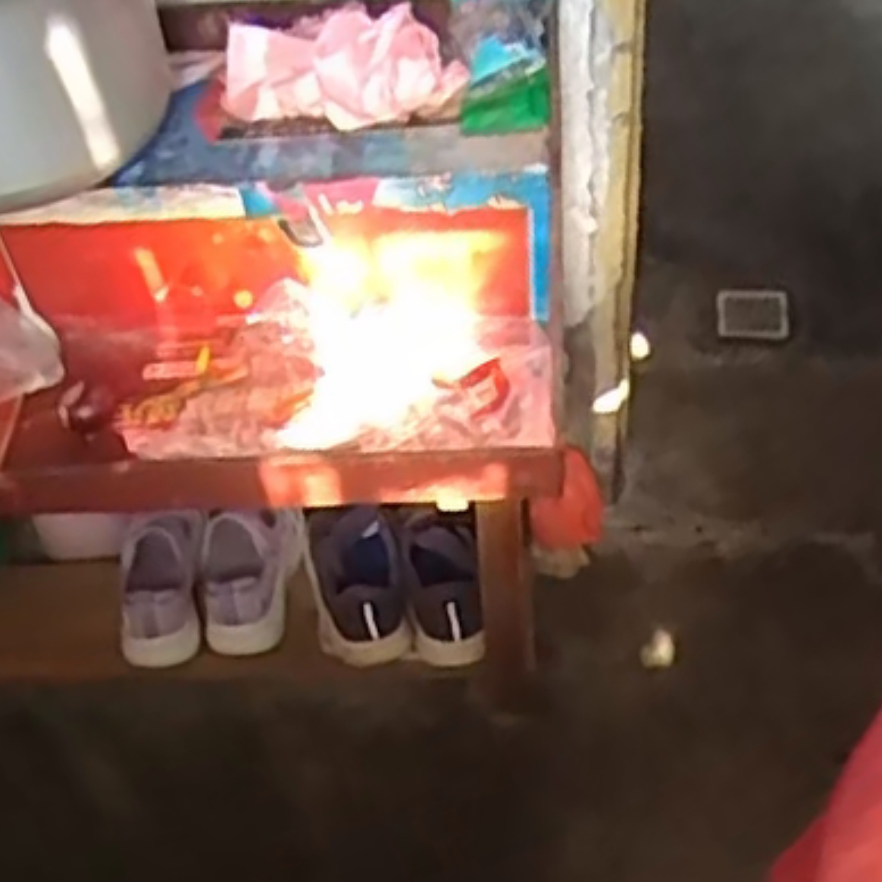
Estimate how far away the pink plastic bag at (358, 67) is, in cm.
95.1
